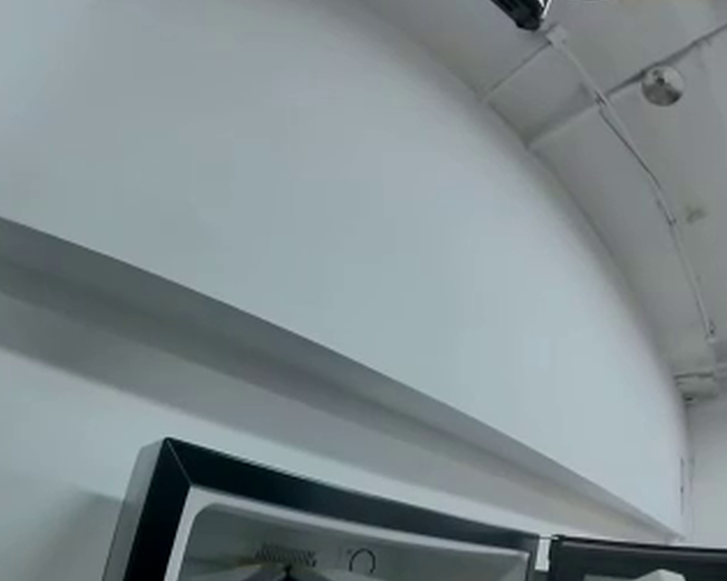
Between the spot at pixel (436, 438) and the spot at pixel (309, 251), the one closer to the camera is the spot at pixel (309, 251).
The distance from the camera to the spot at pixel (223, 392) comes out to 61 centimetres.
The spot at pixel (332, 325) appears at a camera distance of 62 centimetres.
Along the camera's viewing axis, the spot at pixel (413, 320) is 76 centimetres out.
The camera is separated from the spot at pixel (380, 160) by 95 centimetres.
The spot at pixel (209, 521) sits 30 centimetres from the camera.
